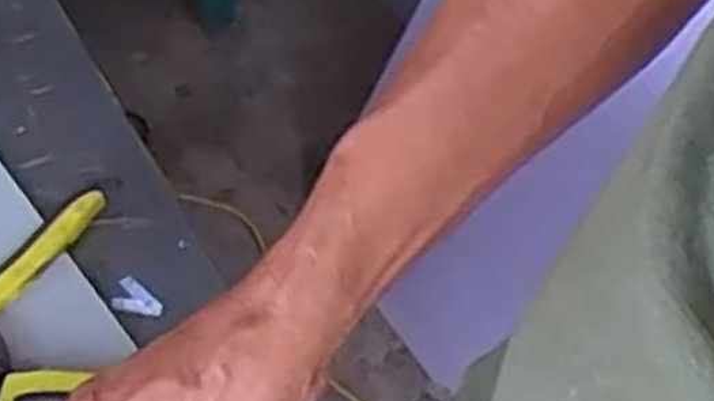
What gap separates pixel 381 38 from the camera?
6.320 ft

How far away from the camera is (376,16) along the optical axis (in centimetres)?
196.9

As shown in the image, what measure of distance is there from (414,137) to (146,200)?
9.24 inches

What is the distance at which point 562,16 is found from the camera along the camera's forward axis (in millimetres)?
392

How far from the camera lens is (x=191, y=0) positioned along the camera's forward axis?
5.729 feet

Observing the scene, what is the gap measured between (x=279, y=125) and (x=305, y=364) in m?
1.311

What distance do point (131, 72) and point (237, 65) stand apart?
17.5 cm

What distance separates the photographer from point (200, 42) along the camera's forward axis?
1754mm

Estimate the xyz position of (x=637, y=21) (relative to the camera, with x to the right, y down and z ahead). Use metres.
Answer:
(0.098, -0.065, 0.404)

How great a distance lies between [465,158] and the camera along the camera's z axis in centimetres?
39.3

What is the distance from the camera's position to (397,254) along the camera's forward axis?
0.389 m

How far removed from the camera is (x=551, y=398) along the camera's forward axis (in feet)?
0.972

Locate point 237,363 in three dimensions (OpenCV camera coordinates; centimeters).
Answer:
(-4.0, 5.4, 36.3)

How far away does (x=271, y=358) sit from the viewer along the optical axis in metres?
0.366

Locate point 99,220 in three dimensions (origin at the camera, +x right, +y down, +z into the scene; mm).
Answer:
(-135, 12, 563)

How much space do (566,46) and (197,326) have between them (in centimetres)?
16.2

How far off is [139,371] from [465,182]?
0.431ft
